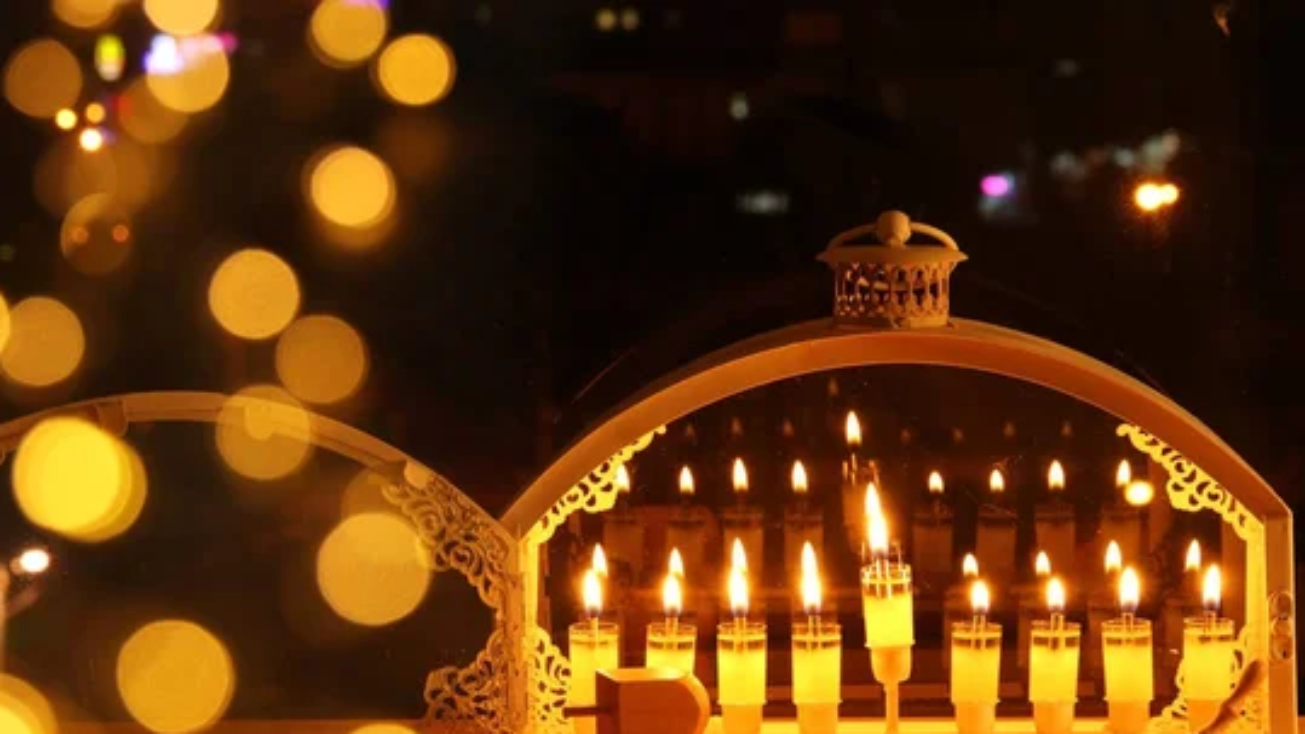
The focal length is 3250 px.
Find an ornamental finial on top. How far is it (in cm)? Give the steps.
Pixel: (892, 274)
Endpoints: (819, 257), (967, 257)
Apparent span = 967 - 819 = 148 px
True span ≈ 5.5 cm
Depth = focal length * true span / apparent span = 3250 * 5.5 / 148 = 120.8 cm
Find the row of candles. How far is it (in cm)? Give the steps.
Pixel: (899, 648)
Endpoints: (570, 638), (1233, 652)
Apparent span = sqrt((1233 - 570)^2 + (652 - 638)^2) = 663 px
True span ≈ 25.1 cm
Depth = focal length * true span / apparent span = 3250 * 25.1 / 663 = 123.0 cm
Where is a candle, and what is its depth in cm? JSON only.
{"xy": [887, 609], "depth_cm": 123.0}
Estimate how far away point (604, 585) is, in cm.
125.7
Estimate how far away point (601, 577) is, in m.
1.254
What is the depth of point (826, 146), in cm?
136.8
